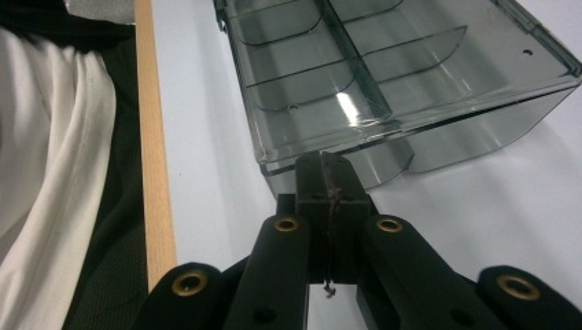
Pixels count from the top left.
Give the depth of the spot at pixel x=103, y=285 relative to the camera. (Unit: millimetres)
182

What depth would a depth sensor at the camera report for the box at x=385, y=76 (millimetres)?
177

Determine whether the spot at pixel x=538, y=241 is positioned farther from the camera than the spot at pixel x=486, y=80.
No

In terms of distance from the camera, does the spot at pixel x=88, y=47 exceed the spot at pixel x=529, y=213?
Yes

